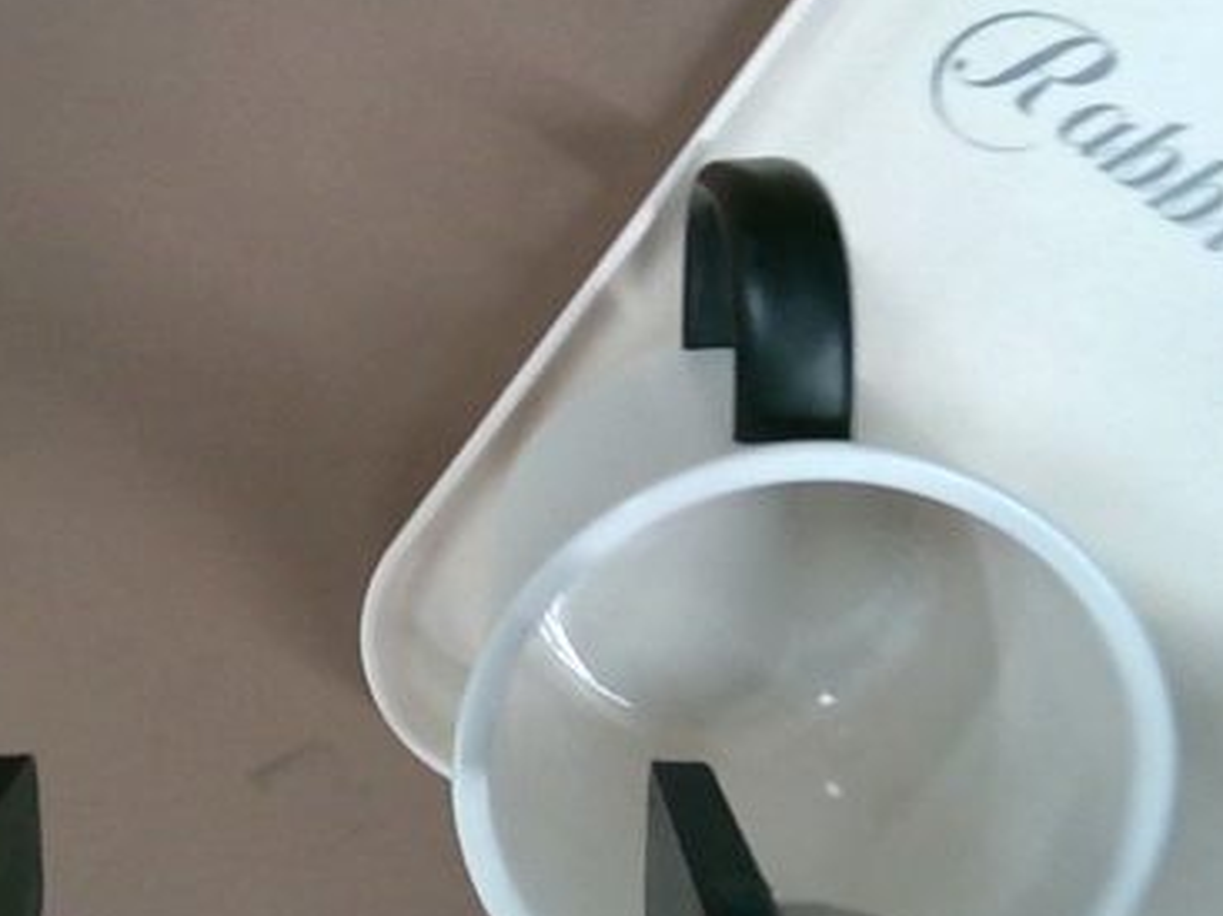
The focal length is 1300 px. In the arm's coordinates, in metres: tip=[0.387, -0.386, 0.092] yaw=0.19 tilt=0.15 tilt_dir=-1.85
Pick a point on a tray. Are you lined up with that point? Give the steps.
Tray: pixel (1134, 111)
Spot straight below the gripper: (399, 579)
Gap right in the picture ~ 0.135 m
Gap up in the picture ~ 0.087 m
Picture right, in the arm's axes = (cos(yaw), sin(yaw)) = (cos(0.19), sin(0.19)) = (0.982, 0.189)
Picture up, in the arm's axes = (-sin(yaw), cos(yaw)) = (-0.189, 0.982)
Move = gap right * picture right + gap up * picture up = 0.135 * (0.982, 0.189) + 0.087 * (-0.189, 0.982) = (0.116, 0.111) m
Target = tip + move = (0.387, -0.386) + (0.116, 0.111) = (0.503, -0.275) m
Length of the move = sqrt(0.116**2 + 0.111**2) = 0.161 m
Lined up (within 0.02 m)? 0.161 >= 0.02, so no
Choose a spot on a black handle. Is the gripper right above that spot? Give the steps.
Black handle: pixel (763, 232)
Spot straight below the gripper: (399, 579)
Gap right in the picture ~ 0.056 m
Gap up in the picture ~ 0.075 m
Picture right, in the arm's axes = (cos(yaw), sin(yaw)) = (cos(0.19), sin(0.19)) = (0.982, 0.189)
Picture up, in the arm's axes = (-sin(yaw), cos(yaw)) = (-0.189, 0.982)
Move = gap right * picture right + gap up * picture up = 0.056 * (0.982, 0.189) + 0.075 * (-0.189, 0.982) = (0.041, 0.084) m
Target = tip + move = (0.387, -0.386) + (0.041, 0.084) = (0.428, -0.302) m
Length of the move = sqrt(0.041**2 + 0.084**2) = 0.093 m
Lined up (within 0.02 m)? 0.093 >= 0.02, so no
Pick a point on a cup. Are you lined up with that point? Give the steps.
Cup: pixel (920, 690)
Spot straight below the gripper: (399, 579)
Gap right in the picture ~ 0.098 m
Gap up in the picture ~ -0.019 m
Picture right, in the arm's axes = (cos(yaw), sin(yaw)) = (cos(0.19), sin(0.19)) = (0.982, 0.189)
Picture up, in the arm's axes = (-sin(yaw), cos(yaw)) = (-0.189, 0.982)
Move = gap right * picture right + gap up * picture up = 0.098 * (0.982, 0.189) + (-0.019) * (-0.189, 0.982) = (0.100, 0.000) m
Target = tip + move = (0.387, -0.386) + (0.100, 0.000) = (0.487, -0.386) m
Length of the move = sqrt(0.100**2 + 0.000**2) = 0.100 m
Lined up (within 0.02 m)? 0.100 >= 0.02, so no
